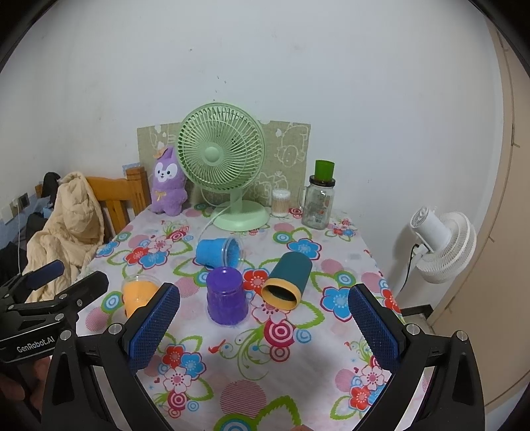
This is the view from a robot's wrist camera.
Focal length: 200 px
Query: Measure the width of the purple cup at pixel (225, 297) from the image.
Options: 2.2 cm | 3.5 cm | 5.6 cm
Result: 5.6 cm
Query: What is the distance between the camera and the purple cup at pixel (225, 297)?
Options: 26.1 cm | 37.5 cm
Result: 26.1 cm
